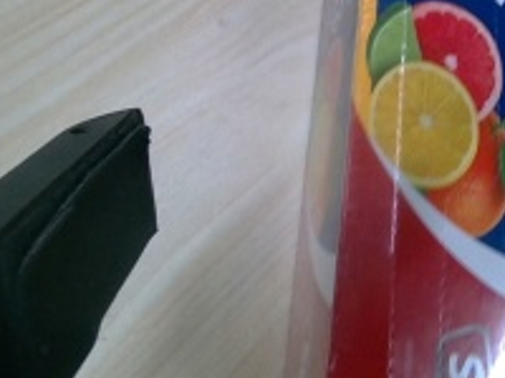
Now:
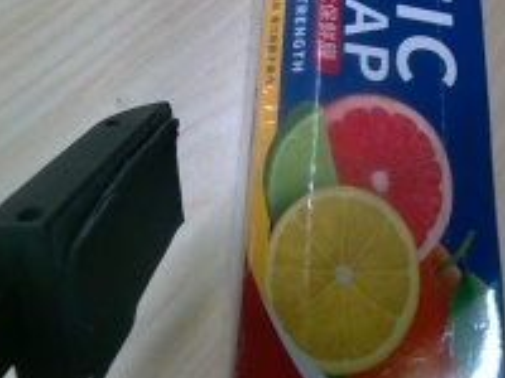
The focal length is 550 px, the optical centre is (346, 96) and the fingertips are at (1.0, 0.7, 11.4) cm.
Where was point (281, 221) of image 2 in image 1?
[380, 81]
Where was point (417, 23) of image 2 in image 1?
out of view
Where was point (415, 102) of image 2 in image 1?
[476, 12]
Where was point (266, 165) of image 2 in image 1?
[368, 42]
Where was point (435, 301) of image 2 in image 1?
[489, 150]
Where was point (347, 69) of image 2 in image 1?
out of view
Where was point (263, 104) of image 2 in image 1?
[365, 3]
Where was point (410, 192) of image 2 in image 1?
[472, 73]
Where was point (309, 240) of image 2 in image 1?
[401, 95]
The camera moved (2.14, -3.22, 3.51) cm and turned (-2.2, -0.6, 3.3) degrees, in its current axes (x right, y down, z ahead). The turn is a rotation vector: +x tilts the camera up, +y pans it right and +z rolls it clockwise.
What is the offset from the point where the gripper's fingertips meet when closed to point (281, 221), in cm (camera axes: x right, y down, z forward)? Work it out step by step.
Match in image 1: (380, 81)
Lens distortion: small
With the camera's turn undone = (380, 81) rotated by (2.2, 0.6, -3.3) degrees = (384, 58)
Parallax in y = 58 − 221 = -163 px
Pixels from centre = 58 − 96 = -38 px
Depth = (focal length × move down − pixels from centre × move ahead) / parallax = (550 × (-3.22) − (-38) × 3.51) / (-163) = (-1771 − (-133.38)) / (-163) = -1637.62 / (-163) = 10.0 cm
Right of the camera = (x − centre x) × depth / focal length = (281 − 346) × 10.0 / 550 = -1.2 cm
Down from the camera = (y − centre y) × depth / focal length = (221 − 96) × 10.0 / 550 = 2.3 cm
From the fingertips = (right, down, depth) − fingertips = (-1.2, 2.3, 10.0) − (1.0, 0.7, 11.4) = (-2.2, 1.6, -1.4) cm
Is that point where the fingertips would close? maybe
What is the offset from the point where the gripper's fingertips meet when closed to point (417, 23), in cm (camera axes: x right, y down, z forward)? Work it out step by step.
Match in image 1: out of view, so can't triangulate
Estimated depth ≈ 12.2 cm
Right of the camera = (x − centre x) × depth / focal length = (417 − 346) × 12.2 / 550 = 1.6 cm
Down from the camera = (y − centre y) × depth / focal length = (23 − 96) × 12.2 / 550 = -1.6 cm
From the fingertips = (right, down, depth) − fingertips = (1.6, -1.6, 12.2) − (1.0, 0.7, 11.4) = (0.6, -2.3, 0.8) cm
Is that point where the fingertips would close? no
